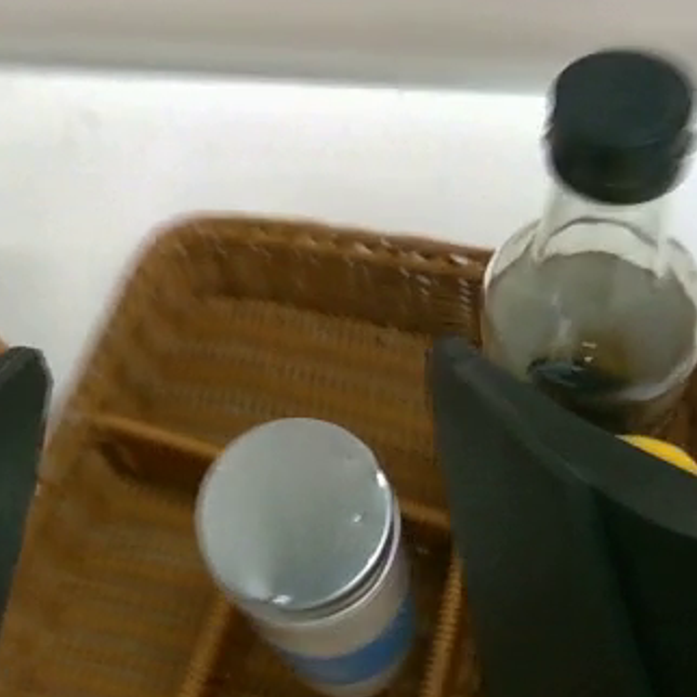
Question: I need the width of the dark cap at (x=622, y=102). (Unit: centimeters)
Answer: About 2.9 centimeters.

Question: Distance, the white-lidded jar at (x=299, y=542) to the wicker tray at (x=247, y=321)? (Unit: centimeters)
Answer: About 23.0 centimeters.

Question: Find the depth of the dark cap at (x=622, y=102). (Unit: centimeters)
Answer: About 18.6 centimeters.

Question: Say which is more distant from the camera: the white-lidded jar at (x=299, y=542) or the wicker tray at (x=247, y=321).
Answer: The wicker tray.

